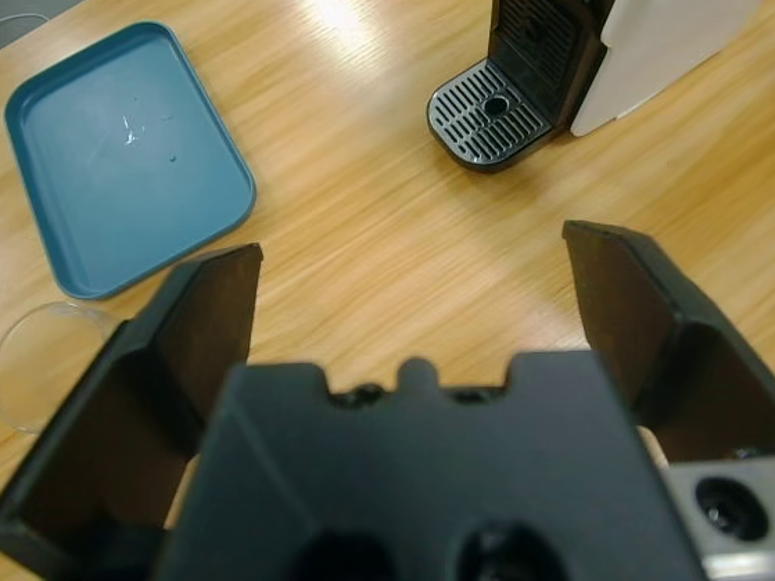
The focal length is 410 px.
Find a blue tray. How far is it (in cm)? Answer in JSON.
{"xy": [137, 175], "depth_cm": 34.6}
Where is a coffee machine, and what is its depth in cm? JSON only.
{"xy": [612, 4], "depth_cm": 20.9}
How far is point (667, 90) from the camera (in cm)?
34.4
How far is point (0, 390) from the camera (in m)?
0.226
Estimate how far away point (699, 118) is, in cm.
33.5
